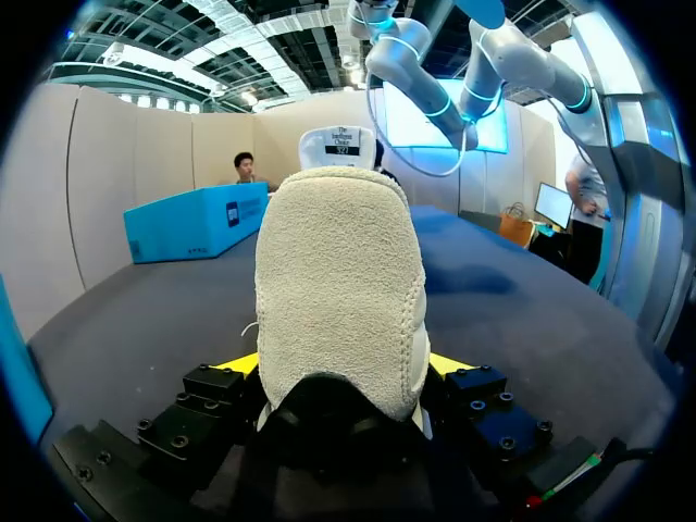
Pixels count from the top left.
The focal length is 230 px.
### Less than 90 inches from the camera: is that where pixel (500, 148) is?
yes

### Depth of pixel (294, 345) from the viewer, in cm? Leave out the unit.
7.2

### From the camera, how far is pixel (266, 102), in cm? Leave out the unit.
459.2

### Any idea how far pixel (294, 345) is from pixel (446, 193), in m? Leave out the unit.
2.184

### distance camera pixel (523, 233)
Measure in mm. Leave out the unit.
1364

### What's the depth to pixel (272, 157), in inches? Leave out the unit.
92.0

